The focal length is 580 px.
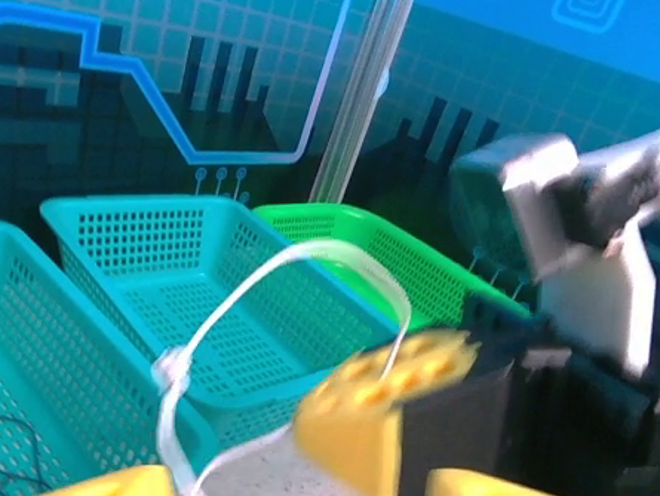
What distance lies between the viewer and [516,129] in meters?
0.792

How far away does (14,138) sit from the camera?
559 millimetres

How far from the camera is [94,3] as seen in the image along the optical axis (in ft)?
1.846

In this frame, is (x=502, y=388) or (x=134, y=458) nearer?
(x=502, y=388)

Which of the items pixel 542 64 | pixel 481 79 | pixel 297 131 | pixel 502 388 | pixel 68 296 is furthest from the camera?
pixel 297 131

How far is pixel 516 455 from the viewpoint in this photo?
0.184m

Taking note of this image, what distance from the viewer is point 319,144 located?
0.929 meters

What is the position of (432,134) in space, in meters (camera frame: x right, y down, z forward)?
(0.148, -0.165, 0.867)

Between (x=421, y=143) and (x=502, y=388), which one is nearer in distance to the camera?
(x=502, y=388)

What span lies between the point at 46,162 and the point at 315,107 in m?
0.412

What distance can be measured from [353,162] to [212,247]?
0.303 metres

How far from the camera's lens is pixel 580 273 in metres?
0.192

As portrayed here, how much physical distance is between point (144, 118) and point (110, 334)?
31.9 cm

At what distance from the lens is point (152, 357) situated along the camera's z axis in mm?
441

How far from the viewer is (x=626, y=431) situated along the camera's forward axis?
0.162 metres

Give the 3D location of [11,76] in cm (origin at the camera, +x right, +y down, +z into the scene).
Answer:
(-30.0, -16.1, 53.2)

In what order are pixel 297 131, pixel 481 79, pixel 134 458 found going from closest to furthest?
1. pixel 134 458
2. pixel 481 79
3. pixel 297 131

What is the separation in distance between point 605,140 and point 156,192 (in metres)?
0.557

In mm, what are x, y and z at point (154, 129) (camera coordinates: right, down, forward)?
(-208, -139, 682)

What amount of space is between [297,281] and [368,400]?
0.491 metres

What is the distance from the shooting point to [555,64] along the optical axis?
752 millimetres

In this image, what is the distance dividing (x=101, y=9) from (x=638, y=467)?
59.3 cm
